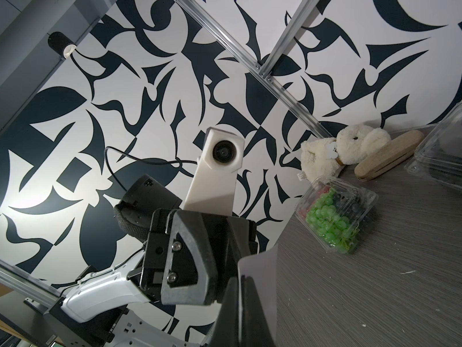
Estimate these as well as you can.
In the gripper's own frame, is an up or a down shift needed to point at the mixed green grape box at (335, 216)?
down

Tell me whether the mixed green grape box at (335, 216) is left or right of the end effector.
right

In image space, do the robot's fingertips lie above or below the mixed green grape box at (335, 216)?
below

